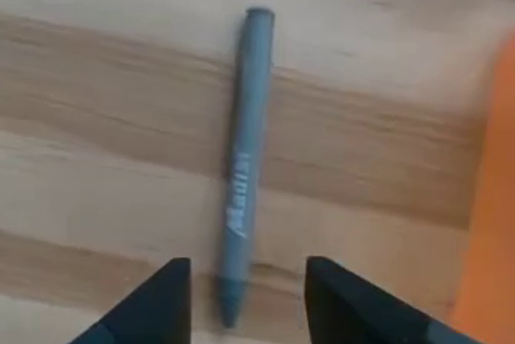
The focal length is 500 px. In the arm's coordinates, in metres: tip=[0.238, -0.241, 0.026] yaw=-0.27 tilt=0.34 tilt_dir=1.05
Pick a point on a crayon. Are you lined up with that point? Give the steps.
Crayon: pixel (241, 159)
Where the gripper would land: (235, 254)
Gap right in the picture ≈ 0.002 m
Gap up in the picture ≈ 0.026 m
Picture right, in the arm's axes = (cos(yaw), sin(yaw)) = (cos(-0.27), sin(-0.27)) = (0.964, -0.267)
Picture up, in the arm's axes = (-sin(yaw), cos(yaw)) = (0.267, 0.964)
Move = gap right × picture right + gap up × picture up = 0.002 × (0.964, -0.267) + 0.026 × (0.267, 0.964) = (0.009, 0.025) m
Target = tip + move = (0.238, -0.241) + (0.009, 0.025) = (0.247, -0.216) m
Length of the move = √(0.009² + 0.025²) = 0.027 m
Lined up (within 0.02 m)? 0.027 ≥ 0.02, so no
